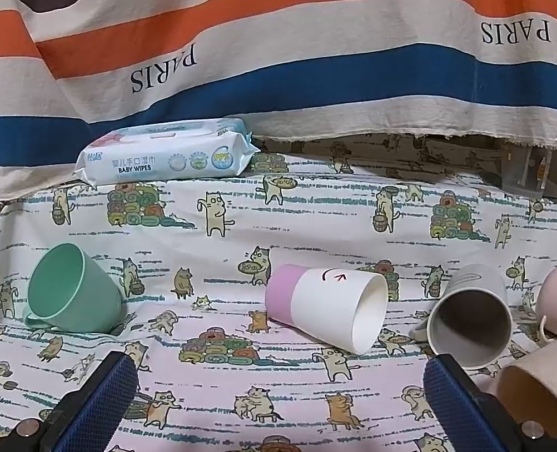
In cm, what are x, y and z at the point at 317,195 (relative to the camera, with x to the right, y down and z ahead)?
(4.3, -3.4, 38.4)

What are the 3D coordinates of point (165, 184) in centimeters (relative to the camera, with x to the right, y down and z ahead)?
(-12.7, -4.8, 37.1)

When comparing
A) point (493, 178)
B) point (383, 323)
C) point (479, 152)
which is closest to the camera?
point (383, 323)

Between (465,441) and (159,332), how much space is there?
308mm

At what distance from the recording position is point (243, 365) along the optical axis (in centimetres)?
28.4

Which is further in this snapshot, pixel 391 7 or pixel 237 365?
pixel 391 7

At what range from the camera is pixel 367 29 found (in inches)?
14.47

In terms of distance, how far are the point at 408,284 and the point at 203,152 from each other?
0.990ft

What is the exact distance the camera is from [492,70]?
1.266 feet

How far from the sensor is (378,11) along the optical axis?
0.353m

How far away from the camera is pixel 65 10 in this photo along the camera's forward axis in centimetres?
32.2

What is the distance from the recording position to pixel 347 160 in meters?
0.489

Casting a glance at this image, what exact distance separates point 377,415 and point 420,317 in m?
0.182

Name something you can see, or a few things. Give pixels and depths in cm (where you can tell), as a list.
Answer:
- grey cup (471, 316): 33.7 cm
- green cup (73, 290)
- beige cup (551, 385)
- striped hanging cloth (257, 13): 37.8 cm
- cat-print cloth (257, 230): 38.3 cm

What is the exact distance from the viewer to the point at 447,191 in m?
0.398

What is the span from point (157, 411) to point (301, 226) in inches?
9.71

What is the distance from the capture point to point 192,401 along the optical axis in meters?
0.231

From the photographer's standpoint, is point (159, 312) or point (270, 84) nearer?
point (159, 312)
